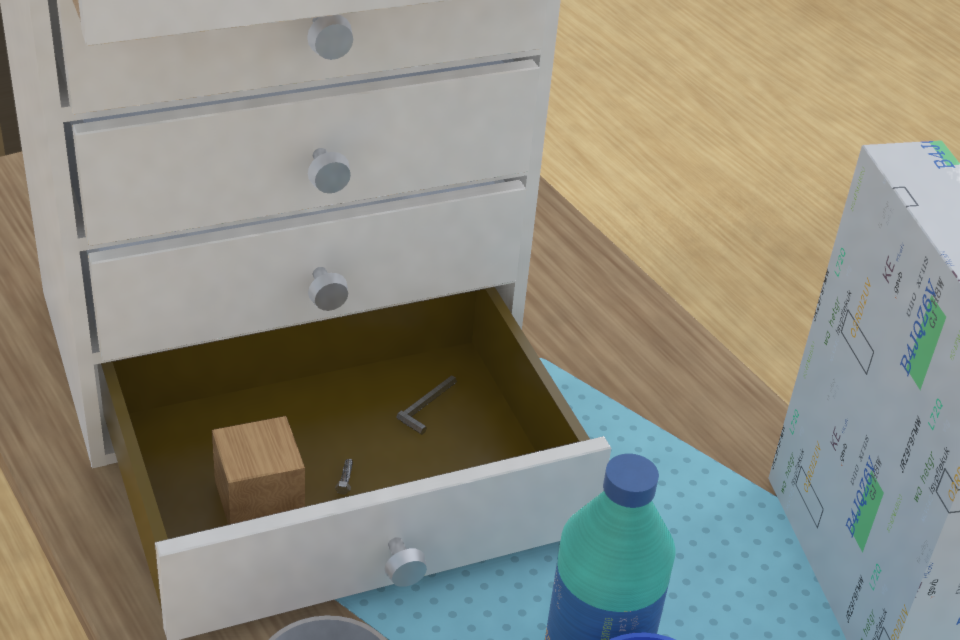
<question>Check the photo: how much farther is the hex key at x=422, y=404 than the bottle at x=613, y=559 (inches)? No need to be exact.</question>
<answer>Looks like 11 inches.</answer>
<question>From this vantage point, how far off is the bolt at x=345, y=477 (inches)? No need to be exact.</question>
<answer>42 inches or so.</answer>
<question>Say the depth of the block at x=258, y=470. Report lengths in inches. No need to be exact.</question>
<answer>Looks like 40 inches.</answer>
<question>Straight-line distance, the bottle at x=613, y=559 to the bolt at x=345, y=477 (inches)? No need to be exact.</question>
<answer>Around 11 inches, point to point.</answer>
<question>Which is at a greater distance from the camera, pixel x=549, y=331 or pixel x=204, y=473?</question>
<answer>The farther one is pixel x=549, y=331.</answer>
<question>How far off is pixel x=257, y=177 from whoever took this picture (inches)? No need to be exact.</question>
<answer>Somewhere near 38 inches.</answer>
